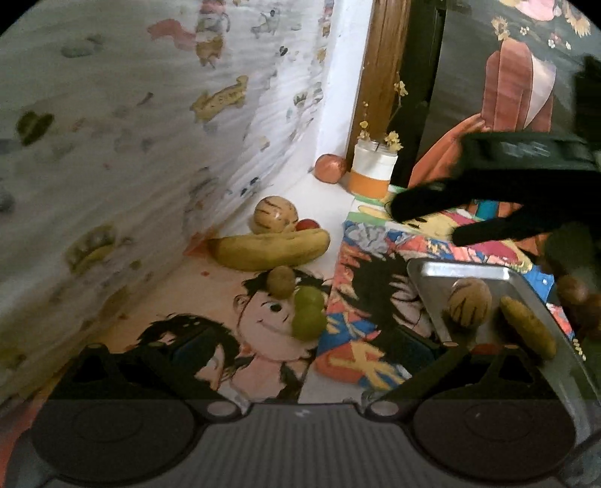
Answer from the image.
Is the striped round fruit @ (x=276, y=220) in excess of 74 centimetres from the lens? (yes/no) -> No
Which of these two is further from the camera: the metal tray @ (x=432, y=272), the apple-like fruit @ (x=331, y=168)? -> The apple-like fruit
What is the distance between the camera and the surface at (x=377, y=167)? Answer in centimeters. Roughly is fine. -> About 47 centimetres
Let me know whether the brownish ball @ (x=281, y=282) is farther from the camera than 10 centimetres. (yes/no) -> Yes
